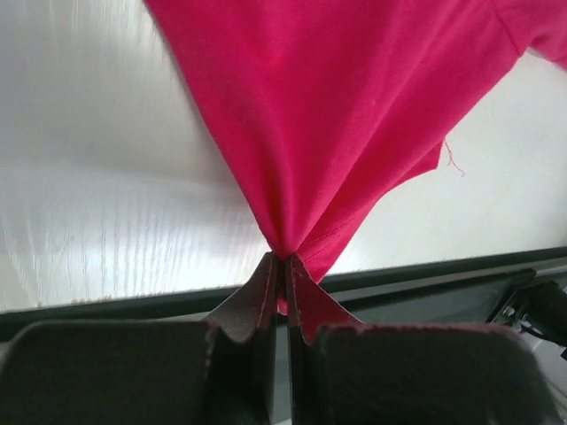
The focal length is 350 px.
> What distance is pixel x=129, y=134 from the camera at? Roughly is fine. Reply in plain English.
I'd estimate 5 inches.
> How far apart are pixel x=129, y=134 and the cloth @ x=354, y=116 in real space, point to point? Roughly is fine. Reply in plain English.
About 4 inches.
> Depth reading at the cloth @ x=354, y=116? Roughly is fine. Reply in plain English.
I'd say 6 inches.
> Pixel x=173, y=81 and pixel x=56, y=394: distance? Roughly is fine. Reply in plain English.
I'd say 4 inches.
